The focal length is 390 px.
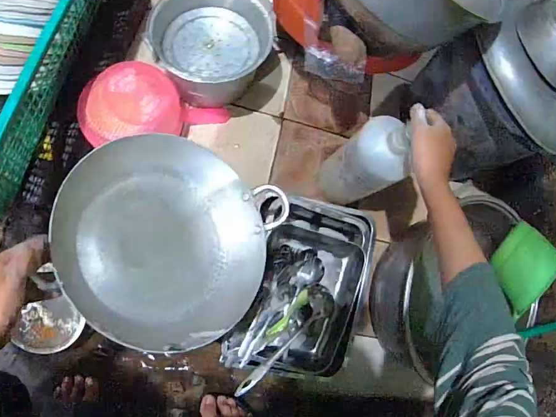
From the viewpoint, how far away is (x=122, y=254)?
47.3 cm

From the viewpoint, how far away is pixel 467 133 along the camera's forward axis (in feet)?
2.204

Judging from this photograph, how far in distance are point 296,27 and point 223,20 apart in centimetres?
15.8

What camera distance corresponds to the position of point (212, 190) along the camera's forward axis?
0.545 meters

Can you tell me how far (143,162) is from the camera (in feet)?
1.678

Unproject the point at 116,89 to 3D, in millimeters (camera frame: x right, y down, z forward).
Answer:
(-271, -207, 597)

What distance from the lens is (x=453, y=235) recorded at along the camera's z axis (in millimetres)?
420

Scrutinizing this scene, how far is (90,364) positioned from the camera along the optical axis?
618 millimetres

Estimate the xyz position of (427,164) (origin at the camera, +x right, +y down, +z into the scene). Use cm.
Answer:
(19.4, -5.2, 46.5)

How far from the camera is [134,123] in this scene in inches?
24.25

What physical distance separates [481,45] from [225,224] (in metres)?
0.494

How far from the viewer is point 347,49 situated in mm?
537

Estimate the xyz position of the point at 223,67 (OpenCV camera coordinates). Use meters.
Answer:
(-0.097, -0.269, 0.700)

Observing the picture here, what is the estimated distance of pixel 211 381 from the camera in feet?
2.288
